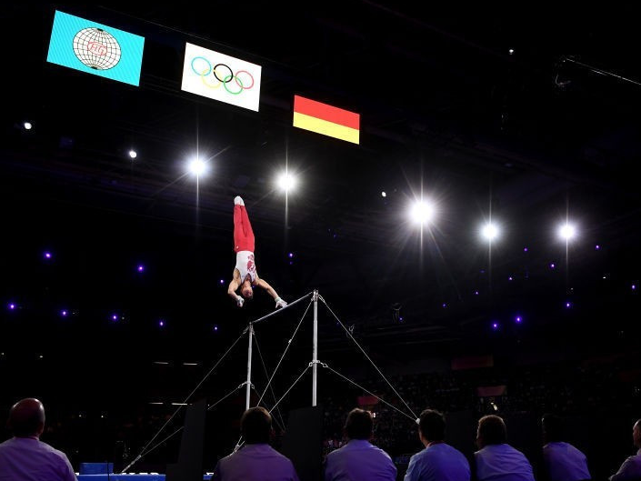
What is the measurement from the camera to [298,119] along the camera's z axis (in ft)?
24.1

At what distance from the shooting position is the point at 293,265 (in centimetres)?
1582

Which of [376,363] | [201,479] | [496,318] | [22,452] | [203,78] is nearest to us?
[22,452]

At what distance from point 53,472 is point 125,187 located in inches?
308

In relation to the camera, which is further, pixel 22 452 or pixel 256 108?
pixel 256 108

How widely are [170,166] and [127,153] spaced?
77cm

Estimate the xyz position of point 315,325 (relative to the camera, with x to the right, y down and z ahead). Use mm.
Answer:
(-41, 838, 6193)

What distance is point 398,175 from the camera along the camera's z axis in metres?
10.5

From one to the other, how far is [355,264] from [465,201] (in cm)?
432

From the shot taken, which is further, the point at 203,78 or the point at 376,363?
the point at 376,363

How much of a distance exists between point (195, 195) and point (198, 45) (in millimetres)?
4854

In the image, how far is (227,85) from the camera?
6.94 m

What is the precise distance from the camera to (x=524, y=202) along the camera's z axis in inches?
487

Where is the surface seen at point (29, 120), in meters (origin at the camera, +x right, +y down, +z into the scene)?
(-3.91, -1.62, 8.88)

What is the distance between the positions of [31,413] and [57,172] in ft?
23.6

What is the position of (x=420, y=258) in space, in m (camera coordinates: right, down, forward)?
(2.35, 0.43, 14.50)

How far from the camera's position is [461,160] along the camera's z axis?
37.7 feet

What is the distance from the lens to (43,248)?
49.4 feet

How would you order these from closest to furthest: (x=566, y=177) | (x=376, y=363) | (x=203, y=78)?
(x=203, y=78) → (x=566, y=177) → (x=376, y=363)

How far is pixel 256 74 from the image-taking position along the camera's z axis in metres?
7.18

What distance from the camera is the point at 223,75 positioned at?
273 inches

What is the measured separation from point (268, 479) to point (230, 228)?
10.4m

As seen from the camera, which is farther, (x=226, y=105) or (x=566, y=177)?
(x=566, y=177)
